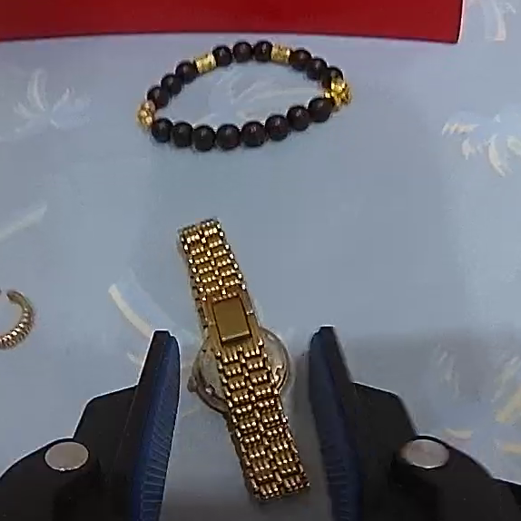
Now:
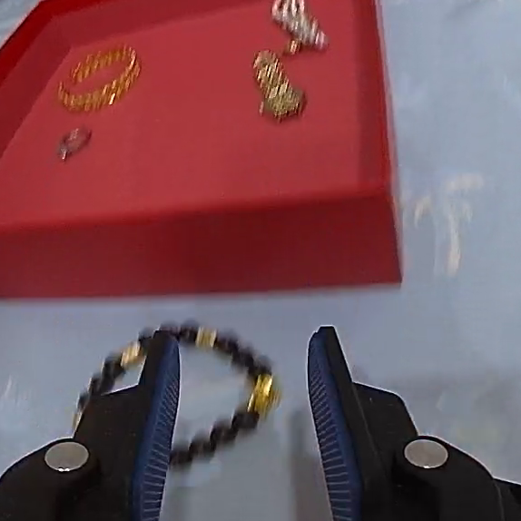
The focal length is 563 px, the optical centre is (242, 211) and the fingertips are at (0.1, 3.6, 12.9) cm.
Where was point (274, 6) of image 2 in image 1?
out of view
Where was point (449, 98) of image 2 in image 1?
out of view
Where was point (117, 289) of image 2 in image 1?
[181, 26]
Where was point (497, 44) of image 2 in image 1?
out of view
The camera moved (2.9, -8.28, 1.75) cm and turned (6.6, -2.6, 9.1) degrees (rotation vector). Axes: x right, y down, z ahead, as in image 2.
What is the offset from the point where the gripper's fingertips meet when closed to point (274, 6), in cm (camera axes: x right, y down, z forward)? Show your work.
In image 1: out of view, so can't triangulate
Depth ≈ 34.1 cm
Right of the camera ≈ 2.1 cm
Down from the camera ≈ -13.0 cm
Offset = (right, down, depth) - fingertips = (2.1, -13.0, 34.1) - (0.1, 3.6, 12.9) = (2.0, -16.6, 21.2) cm
Between the fingers? no
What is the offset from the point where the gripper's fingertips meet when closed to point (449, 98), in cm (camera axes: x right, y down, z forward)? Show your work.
In image 1: out of view, so can't triangulate
Depth ≈ 25.0 cm
Right of the camera ≈ 9.8 cm
Down from the camera ≈ -5.4 cm
Offset = (right, down, depth) - fingertips = (9.8, -5.4, 25.0) - (0.1, 3.6, 12.9) = (9.7, -9.0, 12.1) cm
Between the fingers? no
